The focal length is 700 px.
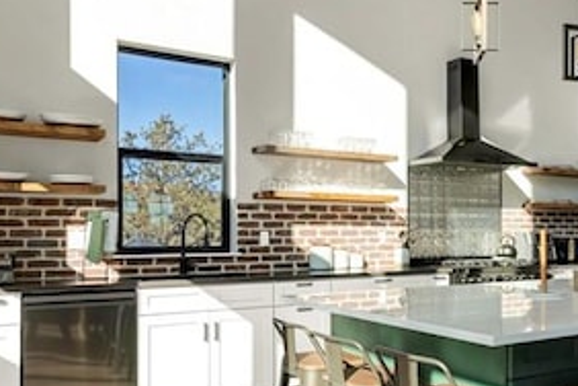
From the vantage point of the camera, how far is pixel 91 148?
16.5 feet

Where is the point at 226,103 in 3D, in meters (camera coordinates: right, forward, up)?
(-0.46, 5.60, 0.68)

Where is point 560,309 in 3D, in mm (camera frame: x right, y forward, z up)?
(1053, 2603, -449)

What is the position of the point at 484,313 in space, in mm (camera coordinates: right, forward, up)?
(723, 2511, -442)

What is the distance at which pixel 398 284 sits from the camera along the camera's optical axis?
540cm

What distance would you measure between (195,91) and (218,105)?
20 centimetres

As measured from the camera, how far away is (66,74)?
16.4 ft

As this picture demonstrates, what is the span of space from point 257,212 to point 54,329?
5.98 feet

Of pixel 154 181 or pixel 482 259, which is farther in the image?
pixel 482 259

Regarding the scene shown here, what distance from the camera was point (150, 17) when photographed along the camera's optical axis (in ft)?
17.3

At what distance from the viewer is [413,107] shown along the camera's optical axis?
6.27 metres

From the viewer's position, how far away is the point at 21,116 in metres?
4.72

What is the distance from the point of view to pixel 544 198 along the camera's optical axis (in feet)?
22.7

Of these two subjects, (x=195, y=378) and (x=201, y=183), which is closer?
(x=195, y=378)

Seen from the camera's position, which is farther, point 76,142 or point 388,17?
point 388,17

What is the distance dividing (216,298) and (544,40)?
448 centimetres

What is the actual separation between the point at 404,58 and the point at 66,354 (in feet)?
12.2

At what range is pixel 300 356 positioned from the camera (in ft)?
9.98

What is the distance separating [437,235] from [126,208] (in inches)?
107

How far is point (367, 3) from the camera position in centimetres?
610

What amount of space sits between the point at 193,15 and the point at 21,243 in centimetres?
201
